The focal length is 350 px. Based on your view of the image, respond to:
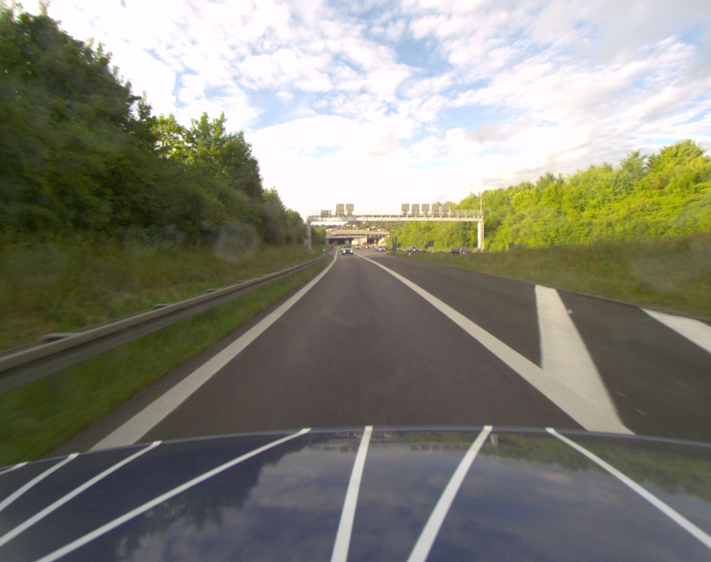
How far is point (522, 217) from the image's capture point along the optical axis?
200 feet

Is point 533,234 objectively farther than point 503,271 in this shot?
Yes

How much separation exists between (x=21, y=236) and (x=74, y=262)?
2116mm

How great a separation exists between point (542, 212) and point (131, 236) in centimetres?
5812

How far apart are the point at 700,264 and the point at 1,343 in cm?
1599

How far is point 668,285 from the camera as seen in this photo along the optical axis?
9604 millimetres

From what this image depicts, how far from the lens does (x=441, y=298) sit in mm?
10184

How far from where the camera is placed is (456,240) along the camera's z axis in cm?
7622

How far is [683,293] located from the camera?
8.09 meters

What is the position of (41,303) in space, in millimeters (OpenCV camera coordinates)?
(-6032, 402, 7135)

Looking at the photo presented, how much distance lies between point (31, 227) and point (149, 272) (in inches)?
114

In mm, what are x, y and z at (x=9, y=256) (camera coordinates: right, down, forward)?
(-7439, -562, 7928)

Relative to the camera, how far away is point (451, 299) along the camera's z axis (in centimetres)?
1008

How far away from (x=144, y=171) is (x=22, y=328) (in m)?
8.23

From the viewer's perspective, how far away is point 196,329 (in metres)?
7.26

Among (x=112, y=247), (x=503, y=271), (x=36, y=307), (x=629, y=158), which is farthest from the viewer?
(x=629, y=158)

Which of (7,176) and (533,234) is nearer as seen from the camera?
(7,176)

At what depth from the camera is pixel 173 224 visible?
49.6 feet

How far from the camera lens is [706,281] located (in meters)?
8.78

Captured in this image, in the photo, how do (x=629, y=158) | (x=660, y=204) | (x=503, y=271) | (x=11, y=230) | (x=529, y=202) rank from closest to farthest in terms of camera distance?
(x=11, y=230) → (x=503, y=271) → (x=660, y=204) → (x=629, y=158) → (x=529, y=202)

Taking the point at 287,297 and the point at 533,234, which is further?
the point at 533,234

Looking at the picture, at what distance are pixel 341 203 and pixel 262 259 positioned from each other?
3945 cm

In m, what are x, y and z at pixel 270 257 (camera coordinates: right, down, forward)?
(-6.34, -1.89, 26.82)
